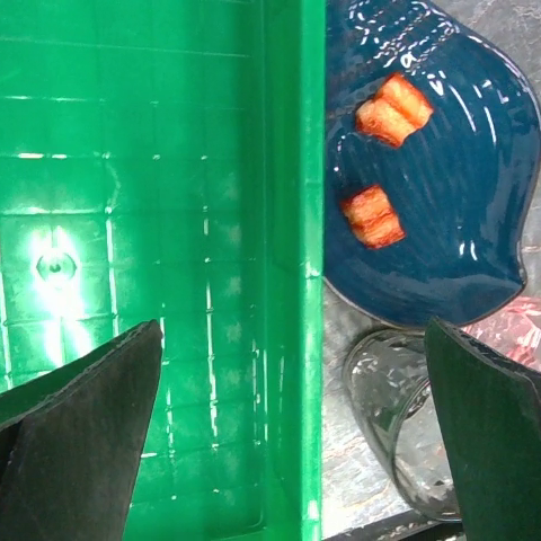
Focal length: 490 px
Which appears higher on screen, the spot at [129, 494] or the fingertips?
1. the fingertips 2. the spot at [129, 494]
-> 1
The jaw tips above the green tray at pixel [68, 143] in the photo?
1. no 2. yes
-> 1
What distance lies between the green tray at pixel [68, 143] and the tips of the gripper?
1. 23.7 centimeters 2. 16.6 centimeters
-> 2
